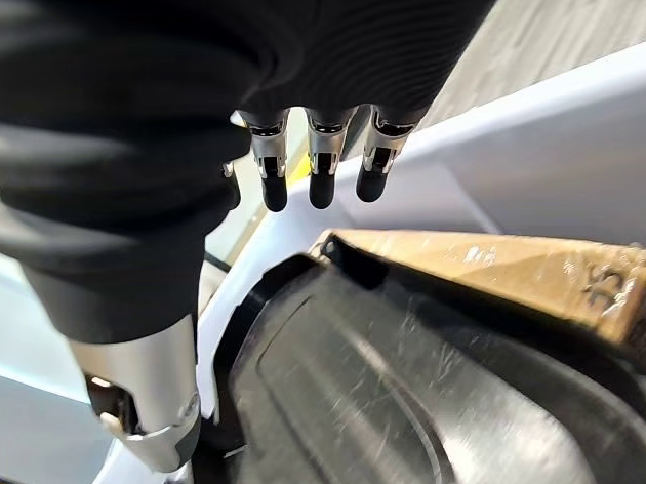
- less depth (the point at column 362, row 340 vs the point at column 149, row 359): the point at column 149, row 359
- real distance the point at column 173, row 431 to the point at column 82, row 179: 7.7 cm
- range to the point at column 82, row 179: 4.4 cm
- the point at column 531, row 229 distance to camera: 18.5 cm
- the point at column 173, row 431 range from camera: 8.8 cm
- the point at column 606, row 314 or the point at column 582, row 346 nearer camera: the point at column 606, row 314
